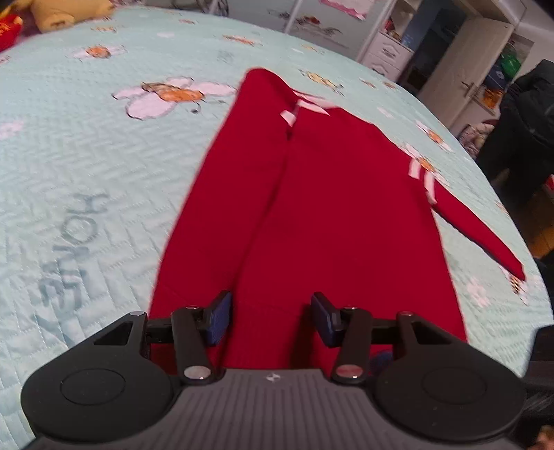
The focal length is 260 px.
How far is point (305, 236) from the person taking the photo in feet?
0.683

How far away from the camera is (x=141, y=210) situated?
0.189 metres

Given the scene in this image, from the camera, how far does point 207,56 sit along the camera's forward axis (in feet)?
1.569

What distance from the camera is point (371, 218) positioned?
0.262 meters

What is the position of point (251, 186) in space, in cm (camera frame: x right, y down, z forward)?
(-1.9, -4.4, 23.0)

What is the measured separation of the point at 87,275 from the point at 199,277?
3.22 inches

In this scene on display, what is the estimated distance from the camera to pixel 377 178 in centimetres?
32.2

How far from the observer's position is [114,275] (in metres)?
0.151

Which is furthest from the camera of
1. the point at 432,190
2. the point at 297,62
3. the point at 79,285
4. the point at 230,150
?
the point at 297,62

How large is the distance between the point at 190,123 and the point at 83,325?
10.01 inches

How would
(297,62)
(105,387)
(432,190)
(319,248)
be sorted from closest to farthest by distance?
(105,387), (319,248), (432,190), (297,62)

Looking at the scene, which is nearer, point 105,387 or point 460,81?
point 105,387

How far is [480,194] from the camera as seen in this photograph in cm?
59.3

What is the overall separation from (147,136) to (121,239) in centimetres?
14.1

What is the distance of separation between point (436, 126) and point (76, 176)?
1230 mm

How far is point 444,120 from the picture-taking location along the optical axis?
208.5cm

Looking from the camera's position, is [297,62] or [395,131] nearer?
[395,131]

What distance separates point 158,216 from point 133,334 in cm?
13.5

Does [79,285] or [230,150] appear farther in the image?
[230,150]

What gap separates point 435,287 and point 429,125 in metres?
0.917

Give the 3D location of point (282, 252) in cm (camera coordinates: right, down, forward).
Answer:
(0.7, 1.3, 19.0)

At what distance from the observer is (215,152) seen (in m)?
0.250

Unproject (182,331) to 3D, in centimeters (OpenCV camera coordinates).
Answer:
(-3.1, 3.4, 8.2)
